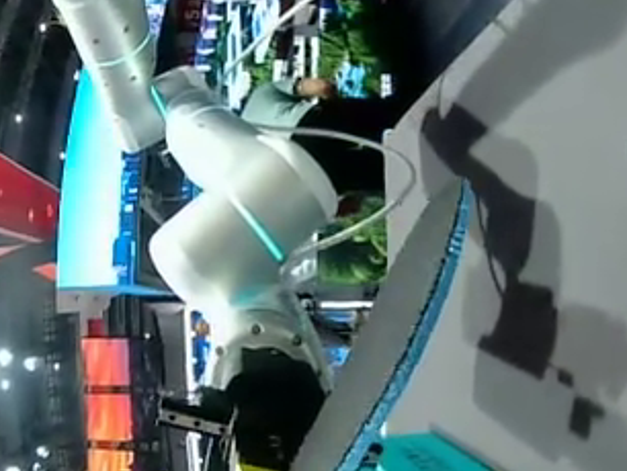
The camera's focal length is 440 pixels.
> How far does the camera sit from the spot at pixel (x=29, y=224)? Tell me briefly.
Somewhere near 4.60 metres.
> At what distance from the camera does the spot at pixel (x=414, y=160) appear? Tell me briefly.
Approximately 0.82 metres.
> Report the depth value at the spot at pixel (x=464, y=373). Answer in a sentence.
Its depth is about 0.58 metres.
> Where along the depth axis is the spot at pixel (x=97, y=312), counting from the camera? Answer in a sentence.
It's roughly 5.85 metres from the lens.
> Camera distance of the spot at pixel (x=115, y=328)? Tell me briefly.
Maybe 5.84 metres.
